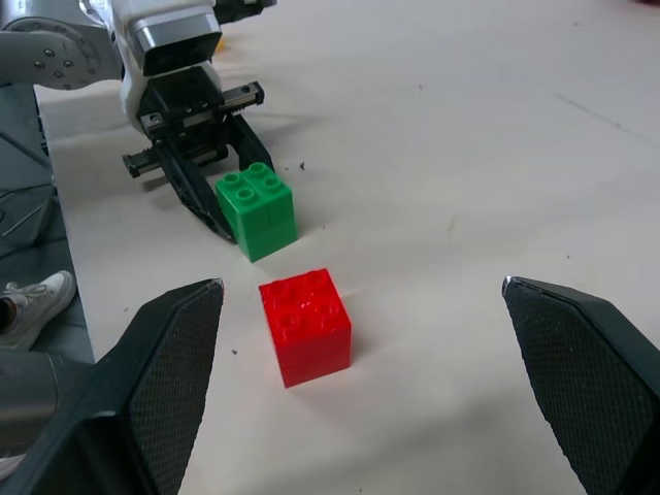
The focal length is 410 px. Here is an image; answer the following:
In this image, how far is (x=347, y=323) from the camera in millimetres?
162

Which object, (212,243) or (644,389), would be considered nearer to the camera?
(644,389)

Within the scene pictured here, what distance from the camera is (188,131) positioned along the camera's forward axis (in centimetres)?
24.6

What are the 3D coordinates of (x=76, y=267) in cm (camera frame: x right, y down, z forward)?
(-13.9, 1.1, 22.7)

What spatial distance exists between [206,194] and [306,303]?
0.336 ft

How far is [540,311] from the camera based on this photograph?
0.09 metres

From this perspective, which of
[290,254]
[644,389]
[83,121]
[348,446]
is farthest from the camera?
[83,121]

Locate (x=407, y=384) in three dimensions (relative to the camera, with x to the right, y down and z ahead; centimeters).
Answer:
(3.5, 5.7, 17.1)

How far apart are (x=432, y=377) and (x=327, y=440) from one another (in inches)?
1.98

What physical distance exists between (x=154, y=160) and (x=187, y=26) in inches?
3.38

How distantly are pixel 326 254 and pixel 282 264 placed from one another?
0.081 ft

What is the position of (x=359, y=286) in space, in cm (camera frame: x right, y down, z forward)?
(1.8, 2.0, 20.7)

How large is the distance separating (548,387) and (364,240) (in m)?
0.15

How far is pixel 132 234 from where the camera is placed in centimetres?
24.3

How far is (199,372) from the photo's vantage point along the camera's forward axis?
83mm

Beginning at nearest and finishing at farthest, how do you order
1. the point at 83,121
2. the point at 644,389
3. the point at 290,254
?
the point at 644,389
the point at 290,254
the point at 83,121

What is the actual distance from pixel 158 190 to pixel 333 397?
0.600ft

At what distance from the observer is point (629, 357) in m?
0.06

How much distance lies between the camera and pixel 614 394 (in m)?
0.07

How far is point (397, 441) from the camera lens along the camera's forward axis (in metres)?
0.16

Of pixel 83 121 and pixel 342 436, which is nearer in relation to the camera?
pixel 342 436

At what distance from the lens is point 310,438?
0.522ft

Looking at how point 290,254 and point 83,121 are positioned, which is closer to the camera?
point 290,254
